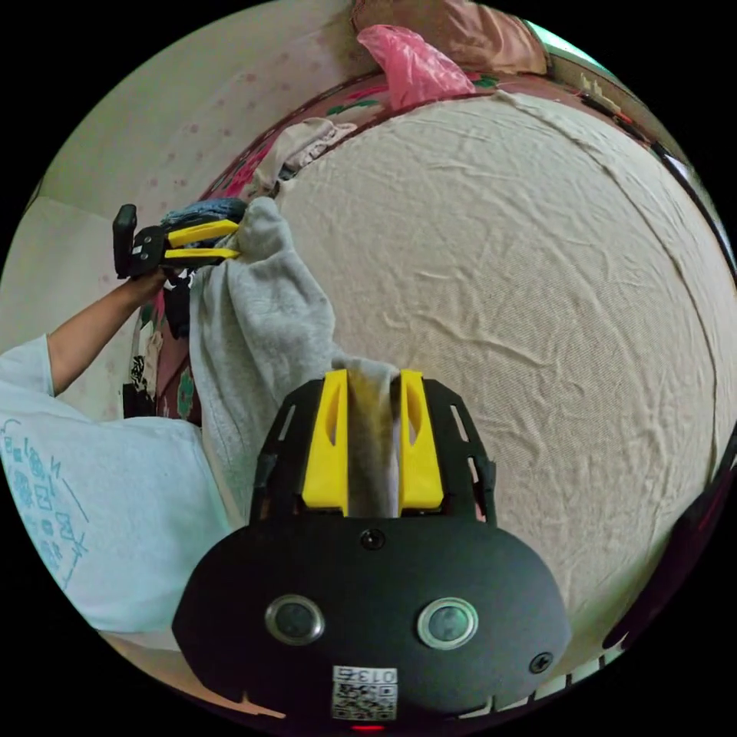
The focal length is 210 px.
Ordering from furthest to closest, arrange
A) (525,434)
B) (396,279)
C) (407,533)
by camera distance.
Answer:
(396,279) > (525,434) > (407,533)

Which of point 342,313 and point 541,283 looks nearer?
point 541,283

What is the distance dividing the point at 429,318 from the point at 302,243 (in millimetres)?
227

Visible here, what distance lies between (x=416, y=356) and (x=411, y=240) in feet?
0.439

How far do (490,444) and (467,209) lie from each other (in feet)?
0.827

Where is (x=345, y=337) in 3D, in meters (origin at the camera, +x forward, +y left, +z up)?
(0.232, 0.028, 0.040)

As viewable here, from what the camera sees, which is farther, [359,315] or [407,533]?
[359,315]

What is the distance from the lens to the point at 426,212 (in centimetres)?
20.8

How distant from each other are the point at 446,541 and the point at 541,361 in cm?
18.0

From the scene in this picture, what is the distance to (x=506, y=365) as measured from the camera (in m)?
0.167

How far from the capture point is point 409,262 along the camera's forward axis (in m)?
0.211

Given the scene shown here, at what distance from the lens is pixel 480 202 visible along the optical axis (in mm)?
182

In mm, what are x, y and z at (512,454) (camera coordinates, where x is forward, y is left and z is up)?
(157, -125, -71)

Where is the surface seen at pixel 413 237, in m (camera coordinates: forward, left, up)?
(0.212, -0.048, 0.154)

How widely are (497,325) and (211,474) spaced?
1.672 ft

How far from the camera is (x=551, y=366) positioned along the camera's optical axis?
0.150 metres

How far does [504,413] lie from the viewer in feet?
0.539

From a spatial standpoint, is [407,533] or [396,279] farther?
[396,279]

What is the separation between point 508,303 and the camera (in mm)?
169

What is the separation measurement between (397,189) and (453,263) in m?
0.150

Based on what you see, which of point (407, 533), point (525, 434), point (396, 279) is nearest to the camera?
point (407, 533)

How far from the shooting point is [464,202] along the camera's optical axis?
0.624ft

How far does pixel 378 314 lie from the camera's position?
21.9 cm
